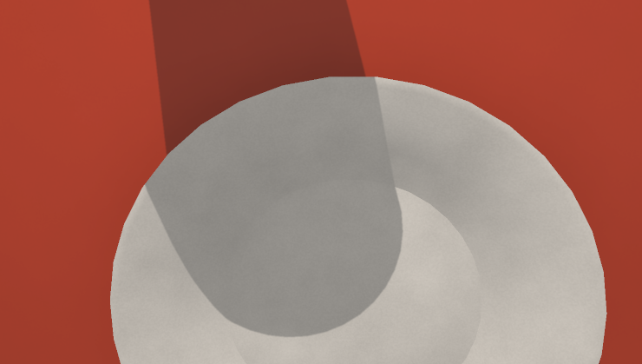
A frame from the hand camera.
Along the viewing direction, how far away is the plate at (x=357, y=254)?
Options: 22.6 cm | 11.5 cm | 16.2 cm | 8.2 cm
Answer: 22.6 cm
Work out how far the spot at pixel (x=440, y=87) is from the plate at (x=357, y=254).
Options: 13.2 cm | 3.8 cm | 24.5 cm | 7.1 cm
Answer: 7.1 cm
Which one is more distant from the lens: the spot at pixel (x=159, y=197) or the spot at pixel (x=109, y=312)?
Options: the spot at pixel (x=109, y=312) | the spot at pixel (x=159, y=197)
Answer: the spot at pixel (x=109, y=312)
